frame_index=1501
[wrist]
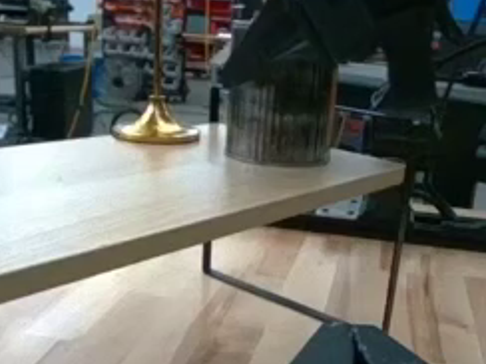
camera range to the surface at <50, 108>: 276 centimetres.
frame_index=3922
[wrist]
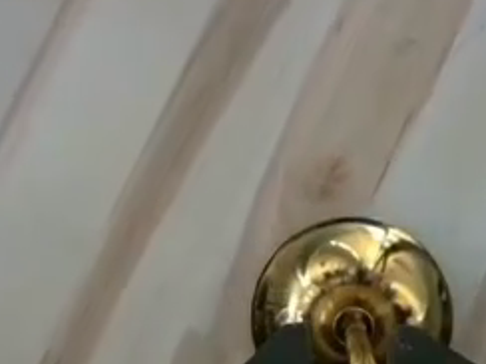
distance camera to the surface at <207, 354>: 22 centimetres.
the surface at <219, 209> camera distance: 23 centimetres.
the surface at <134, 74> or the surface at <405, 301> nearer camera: The surface at <405, 301>.
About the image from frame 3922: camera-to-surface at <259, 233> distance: 23 centimetres.
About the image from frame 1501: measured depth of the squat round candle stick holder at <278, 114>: 42 centimetres.
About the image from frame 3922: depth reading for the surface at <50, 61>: 25 centimetres.
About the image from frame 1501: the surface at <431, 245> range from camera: 63 centimetres.
